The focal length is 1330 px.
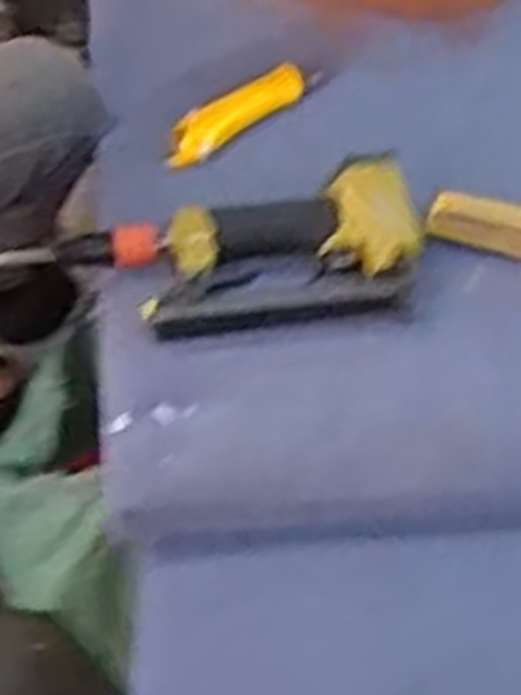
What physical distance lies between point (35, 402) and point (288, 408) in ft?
1.244

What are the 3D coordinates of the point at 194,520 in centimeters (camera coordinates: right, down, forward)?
(-4.2, 11.1, 84.2)

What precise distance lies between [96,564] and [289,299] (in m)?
0.310

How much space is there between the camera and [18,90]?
1.012m

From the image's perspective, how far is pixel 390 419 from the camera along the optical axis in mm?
858

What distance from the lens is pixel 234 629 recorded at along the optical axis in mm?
831

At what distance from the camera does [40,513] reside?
1047mm

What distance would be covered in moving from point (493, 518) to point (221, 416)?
18.7 cm

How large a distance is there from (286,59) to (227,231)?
0.204m

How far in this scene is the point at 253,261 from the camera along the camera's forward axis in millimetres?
937

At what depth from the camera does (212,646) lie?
2.721ft

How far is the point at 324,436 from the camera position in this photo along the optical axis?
85.7 centimetres

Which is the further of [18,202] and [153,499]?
[18,202]

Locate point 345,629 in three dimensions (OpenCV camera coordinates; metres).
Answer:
(0.053, 0.178, 0.832)

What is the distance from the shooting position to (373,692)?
0.832 m

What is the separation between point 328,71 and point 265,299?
25.3 cm

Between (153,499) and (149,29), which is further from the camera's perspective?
(149,29)

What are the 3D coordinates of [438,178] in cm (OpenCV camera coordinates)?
(13.3, -12.6, 100.4)

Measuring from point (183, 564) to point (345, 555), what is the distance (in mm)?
103

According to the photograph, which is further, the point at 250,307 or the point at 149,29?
the point at 149,29

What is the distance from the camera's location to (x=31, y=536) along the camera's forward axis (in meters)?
1.066
